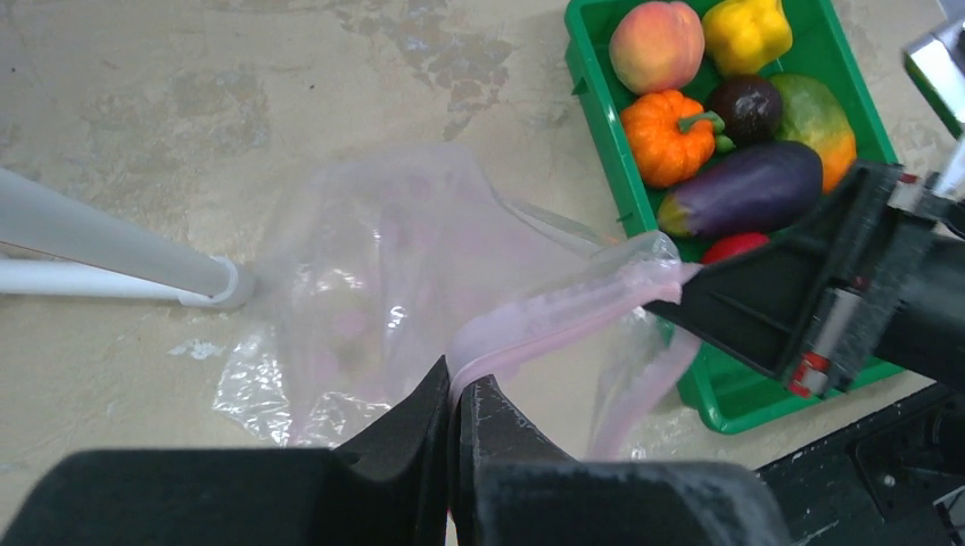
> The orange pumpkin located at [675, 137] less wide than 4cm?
no
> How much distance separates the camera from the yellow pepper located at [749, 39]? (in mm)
Around 403mm.
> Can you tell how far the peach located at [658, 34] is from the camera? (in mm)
The depth is 394mm.
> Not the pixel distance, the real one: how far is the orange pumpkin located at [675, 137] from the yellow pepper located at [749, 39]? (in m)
Looks like 0.105m.
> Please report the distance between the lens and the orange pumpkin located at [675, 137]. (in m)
The orange pumpkin located at [675, 137] sits about 0.400m away.
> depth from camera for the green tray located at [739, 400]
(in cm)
Close to 39.5cm.
